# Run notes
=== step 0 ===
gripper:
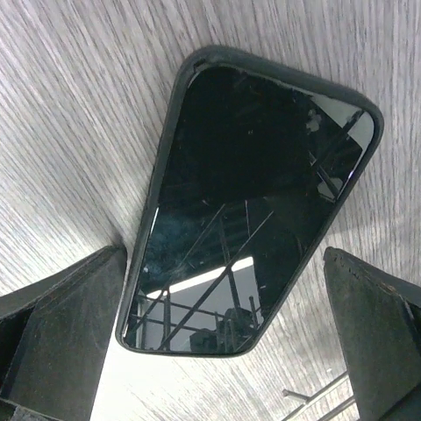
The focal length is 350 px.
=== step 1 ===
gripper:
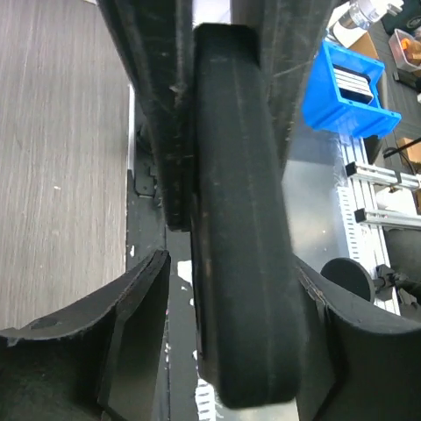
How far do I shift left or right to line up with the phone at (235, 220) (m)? right 0.004 metres
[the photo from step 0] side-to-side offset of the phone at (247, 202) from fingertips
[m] right 0.010 metres
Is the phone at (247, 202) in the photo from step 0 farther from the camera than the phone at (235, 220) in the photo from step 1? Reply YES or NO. YES
